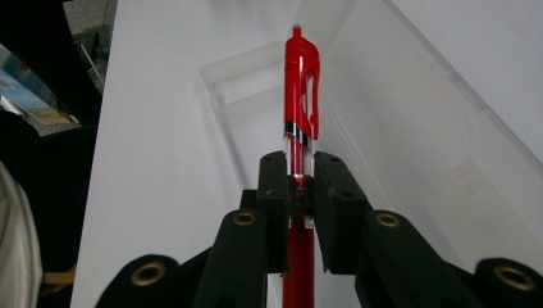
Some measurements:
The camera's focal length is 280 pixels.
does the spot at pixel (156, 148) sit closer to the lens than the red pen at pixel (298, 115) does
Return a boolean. false
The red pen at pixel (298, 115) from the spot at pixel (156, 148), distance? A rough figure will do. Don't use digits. one hundred forty-seven millimetres
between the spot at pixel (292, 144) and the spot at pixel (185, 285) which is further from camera the spot at pixel (292, 144)
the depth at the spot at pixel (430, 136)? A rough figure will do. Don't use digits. one hundred ninety-five millimetres
